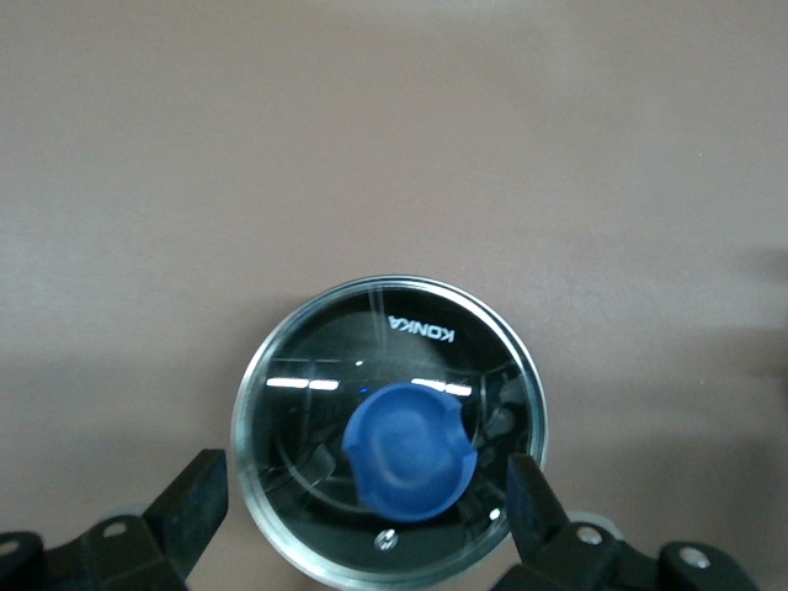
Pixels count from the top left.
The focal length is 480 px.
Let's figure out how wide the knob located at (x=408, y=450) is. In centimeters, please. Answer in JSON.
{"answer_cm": 5.5}
